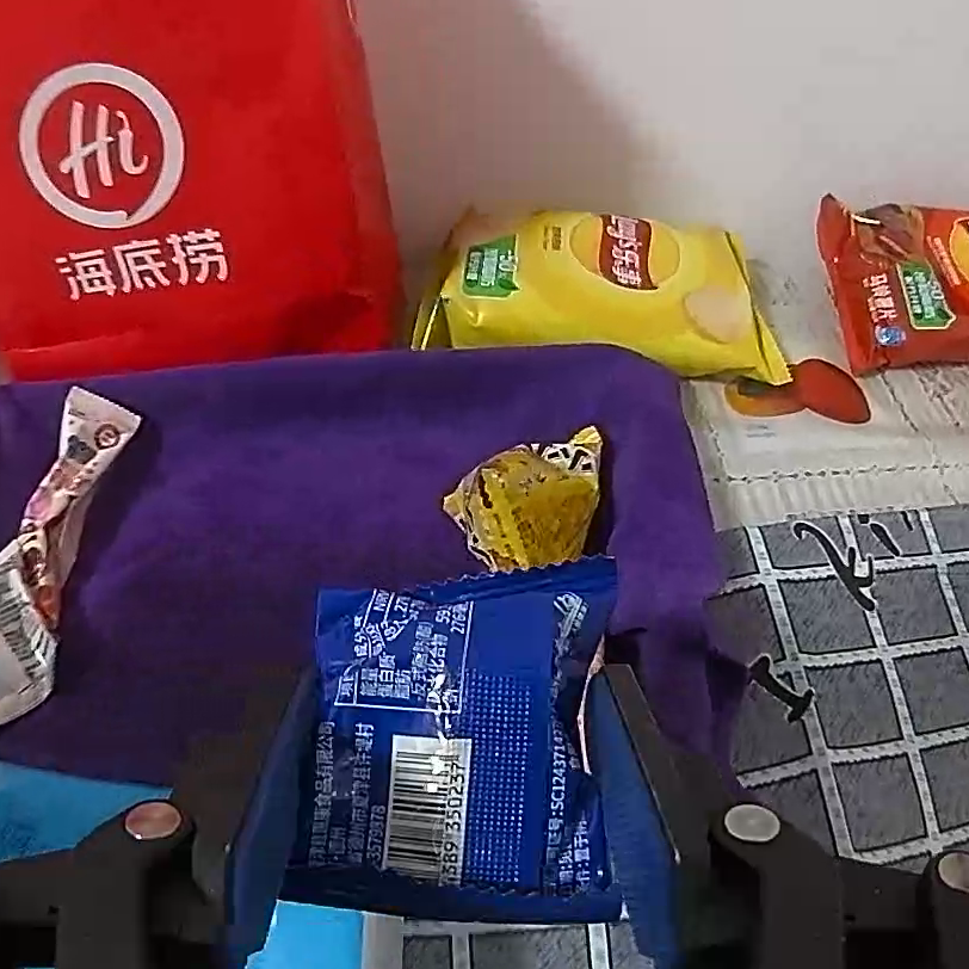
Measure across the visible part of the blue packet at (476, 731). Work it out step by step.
Physical size ≈ 4.0 cm
Endpoints: (317, 727), (578, 735)
Size in pixels = √((578 - 317)² + (735 - 727)²) = 261 px
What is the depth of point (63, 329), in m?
0.349
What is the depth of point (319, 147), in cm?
27.8
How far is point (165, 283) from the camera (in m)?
0.329
